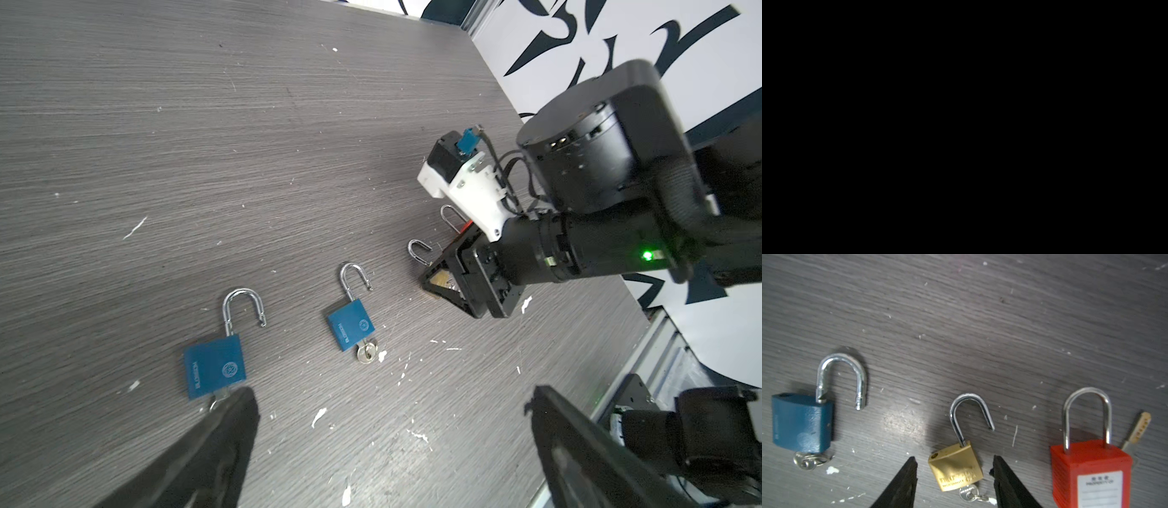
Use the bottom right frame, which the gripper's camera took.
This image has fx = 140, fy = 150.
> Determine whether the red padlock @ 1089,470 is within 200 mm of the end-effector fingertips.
Yes
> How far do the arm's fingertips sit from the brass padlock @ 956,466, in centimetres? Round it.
1 cm
